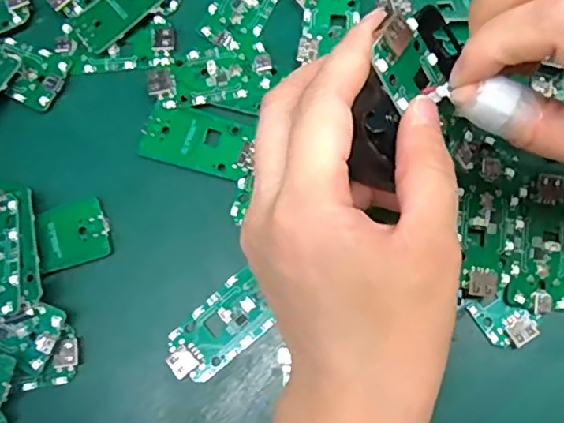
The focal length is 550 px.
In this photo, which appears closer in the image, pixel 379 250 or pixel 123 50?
pixel 379 250

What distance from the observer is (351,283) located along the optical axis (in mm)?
154

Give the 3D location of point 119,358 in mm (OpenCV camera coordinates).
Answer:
(-78, 71, 270)

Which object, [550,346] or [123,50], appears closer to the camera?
[550,346]

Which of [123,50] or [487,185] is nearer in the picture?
[487,185]

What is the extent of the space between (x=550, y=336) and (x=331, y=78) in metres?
0.169

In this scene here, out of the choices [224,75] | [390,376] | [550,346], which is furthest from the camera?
[224,75]

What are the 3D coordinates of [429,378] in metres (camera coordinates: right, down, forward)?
(0.044, 0.050, 0.160)

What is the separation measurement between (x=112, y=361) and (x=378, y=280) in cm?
16.8

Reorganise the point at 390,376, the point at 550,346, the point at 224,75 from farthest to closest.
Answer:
1. the point at 224,75
2. the point at 550,346
3. the point at 390,376

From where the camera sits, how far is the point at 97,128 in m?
0.297

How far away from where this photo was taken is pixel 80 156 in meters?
0.295

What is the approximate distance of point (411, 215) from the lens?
0.167 m

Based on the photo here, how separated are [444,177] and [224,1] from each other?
0.620 ft

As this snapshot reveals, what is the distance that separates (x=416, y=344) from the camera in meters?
0.158

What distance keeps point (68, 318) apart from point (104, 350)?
0.024 m

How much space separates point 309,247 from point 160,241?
14.5 centimetres

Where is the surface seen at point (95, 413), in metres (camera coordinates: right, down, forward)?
(-0.088, 0.096, 0.268)

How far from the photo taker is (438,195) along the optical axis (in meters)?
0.169

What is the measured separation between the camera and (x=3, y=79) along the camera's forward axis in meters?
0.302

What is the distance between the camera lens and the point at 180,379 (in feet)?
0.863

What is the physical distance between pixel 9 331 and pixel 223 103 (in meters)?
0.151

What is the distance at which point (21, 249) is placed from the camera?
10.76 inches
